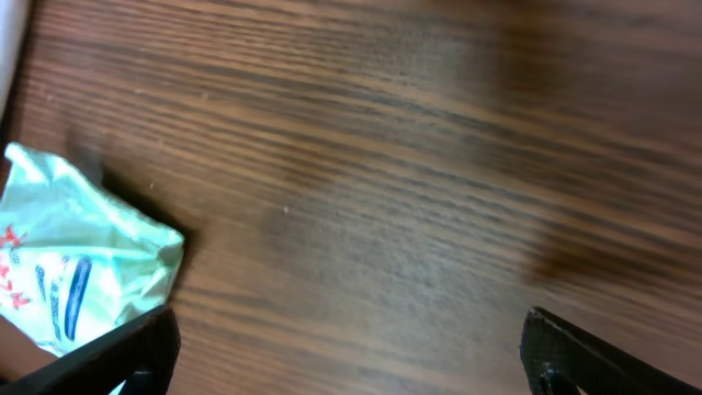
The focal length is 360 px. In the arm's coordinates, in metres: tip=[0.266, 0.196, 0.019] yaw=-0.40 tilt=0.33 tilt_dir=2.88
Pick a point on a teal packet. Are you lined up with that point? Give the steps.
Teal packet: pixel (91, 257)
Spot straight below the gripper: (376, 260)
Error right in the picture ≈ -0.102 m
Error up in the picture ≈ -0.007 m
Picture right, in the arm's axes = (cos(yaw), sin(yaw)) = (cos(-0.40), sin(-0.40)) = (0.921, -0.389)
Picture up, in the arm's axes = (-sin(yaw), cos(yaw)) = (0.389, 0.921)
Move = error right * picture right + error up * picture up = -0.102 * (0.921, -0.389) + (-0.007) * (0.389, 0.921) = (-0.097, 0.033) m
New position = tip + move = (0.266, 0.196) + (-0.097, 0.033) = (0.169, 0.229) m
Length of the move = sqrt((-0.097)^2 + 0.033^2) = 0.102 m
Lined up (within 0.02 m)? 0.102 >= 0.02, so no
